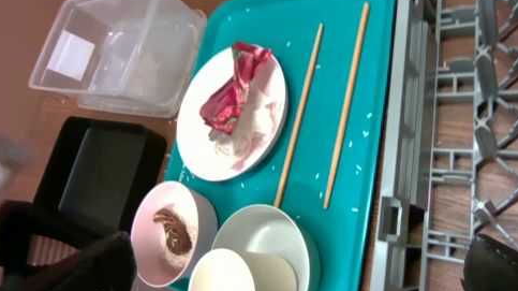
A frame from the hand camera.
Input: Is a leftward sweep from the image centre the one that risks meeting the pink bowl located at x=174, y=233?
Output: Yes.
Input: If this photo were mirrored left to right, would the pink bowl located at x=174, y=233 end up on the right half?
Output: Yes.
